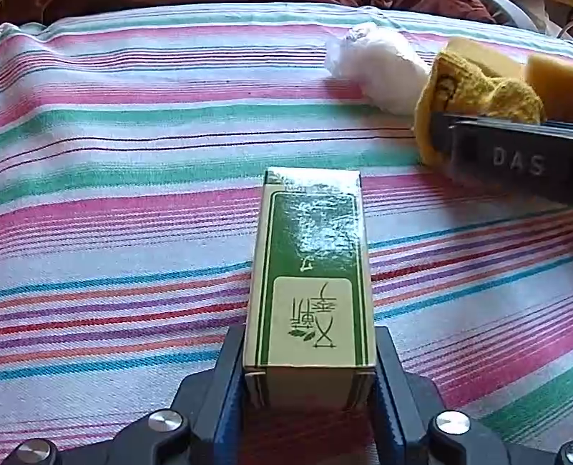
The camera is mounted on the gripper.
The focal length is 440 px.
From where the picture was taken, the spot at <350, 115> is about 9.2 inches away.
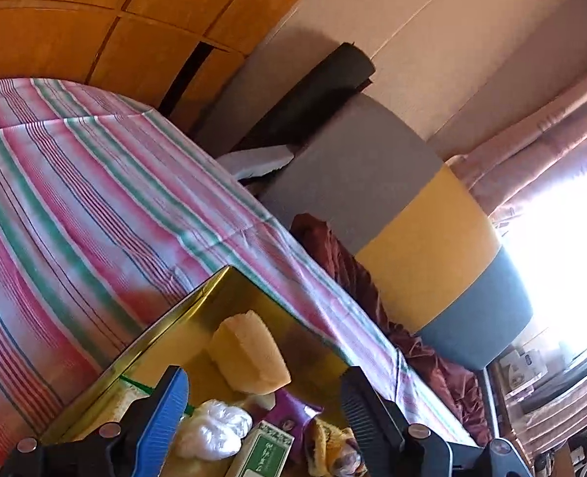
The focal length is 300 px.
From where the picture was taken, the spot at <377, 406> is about 3.3 inches away.
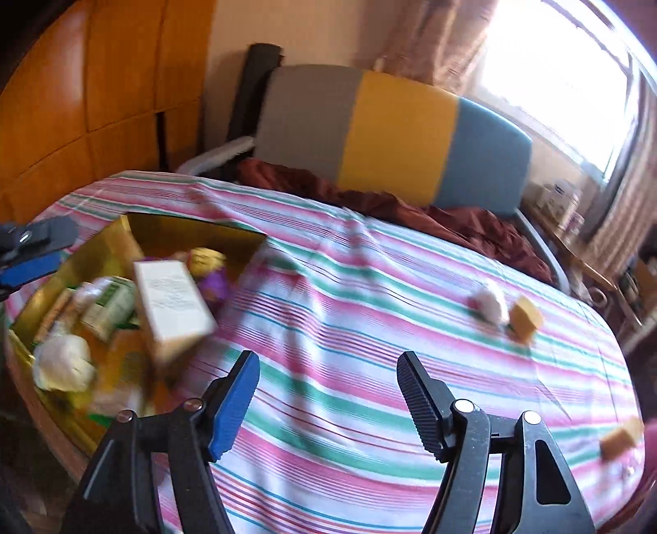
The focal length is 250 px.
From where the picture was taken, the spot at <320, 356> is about 9.2 inches away.
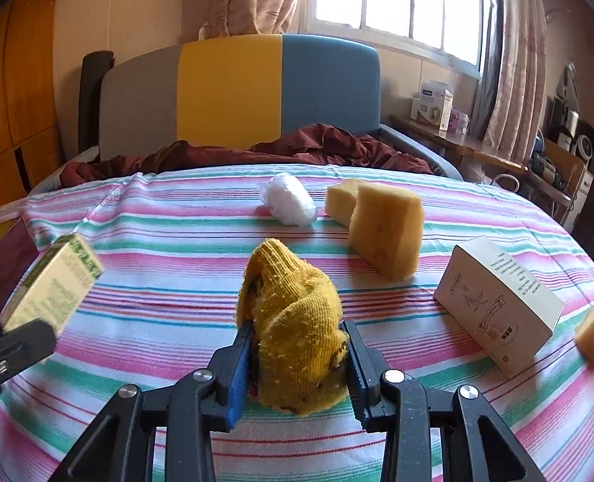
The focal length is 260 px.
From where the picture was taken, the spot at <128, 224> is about 9.1 inches away.
